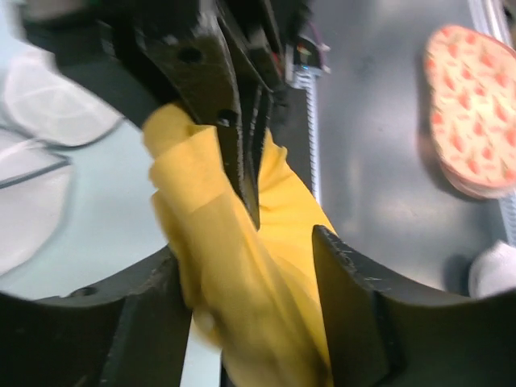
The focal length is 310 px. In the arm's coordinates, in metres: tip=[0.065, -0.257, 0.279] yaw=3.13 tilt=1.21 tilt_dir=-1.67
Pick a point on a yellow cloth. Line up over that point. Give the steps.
Yellow cloth: at (242, 282)
Where the gripper would land: (212, 274)
Offset right in the picture ~ -0.014 m, ignoring height (the point only appears right of the landing spot because of the viewpoint)
Offset up in the picture ~ -0.025 m
Picture right, in the arm's axes = (cos(yaw), sin(yaw)) = (cos(3.13), sin(3.13)) = (-1.000, 0.012)
Picture up, in the arm's axes = (-sin(yaw), cos(yaw)) = (-0.012, -1.000)
Move = offset right * picture right + offset up * picture up = -0.014 * (-1.000, 0.012) + (-0.025) * (-0.012, -1.000) = (0.014, 0.025) m
Target = tip + move = (0.065, -0.257) + (0.014, 0.025) = (0.079, -0.232) m
Distance to move = sqrt(0.014**2 + 0.025**2) = 0.029 m
Already lined up (within 0.02 m)? 0.029 >= 0.02, so no
